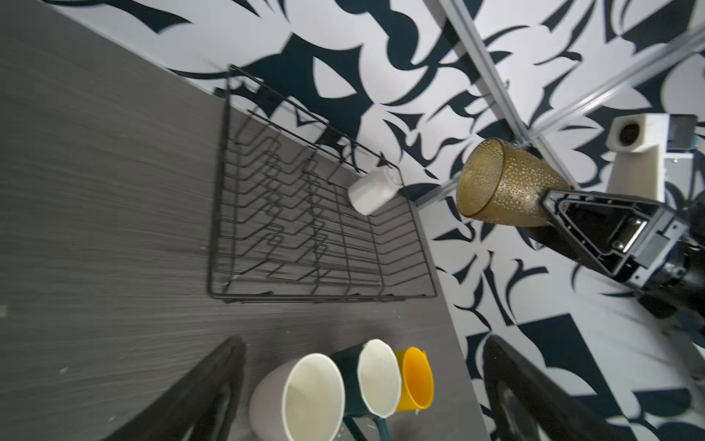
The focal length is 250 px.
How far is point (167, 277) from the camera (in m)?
0.302
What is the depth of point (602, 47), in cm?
59.5
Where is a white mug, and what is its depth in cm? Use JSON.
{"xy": [297, 401], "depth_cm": 32.2}
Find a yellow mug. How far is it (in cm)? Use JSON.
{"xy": [415, 368], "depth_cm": 44.6}
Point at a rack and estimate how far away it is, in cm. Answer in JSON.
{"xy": [297, 248], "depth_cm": 44.7}
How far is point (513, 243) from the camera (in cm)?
77.5
